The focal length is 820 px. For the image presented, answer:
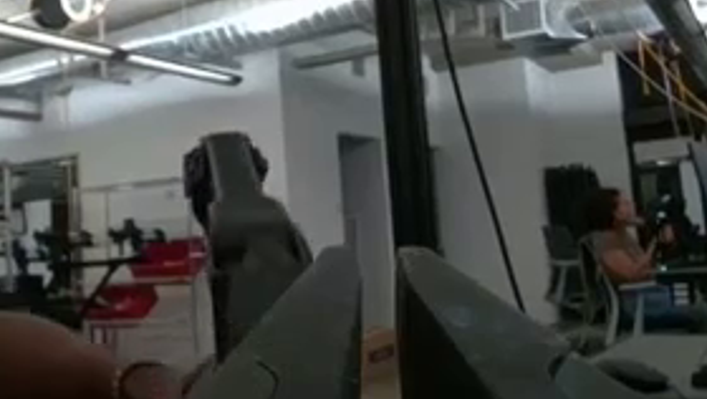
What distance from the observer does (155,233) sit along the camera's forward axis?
5.422 m

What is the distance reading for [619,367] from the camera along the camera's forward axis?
1250 millimetres

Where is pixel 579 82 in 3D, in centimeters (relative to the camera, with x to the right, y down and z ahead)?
(148.4, -78.3, 548.2)

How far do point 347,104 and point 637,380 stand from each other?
4940 mm

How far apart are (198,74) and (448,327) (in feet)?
19.164

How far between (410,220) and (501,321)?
2.360 ft

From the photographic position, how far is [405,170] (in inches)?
31.88

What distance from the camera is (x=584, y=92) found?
5465 mm

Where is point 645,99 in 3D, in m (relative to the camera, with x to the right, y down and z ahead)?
(1.882, -0.655, 5.408)

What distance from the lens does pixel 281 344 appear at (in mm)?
76

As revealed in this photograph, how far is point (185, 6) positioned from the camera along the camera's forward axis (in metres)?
5.302

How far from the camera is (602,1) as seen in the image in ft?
17.204

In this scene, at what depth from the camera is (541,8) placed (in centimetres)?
525.2

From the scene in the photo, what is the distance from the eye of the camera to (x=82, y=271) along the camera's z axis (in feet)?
17.489

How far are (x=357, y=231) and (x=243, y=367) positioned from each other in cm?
580.2

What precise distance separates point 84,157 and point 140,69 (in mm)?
733

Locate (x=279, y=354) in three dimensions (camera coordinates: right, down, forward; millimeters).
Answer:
(-7, 14, 74)
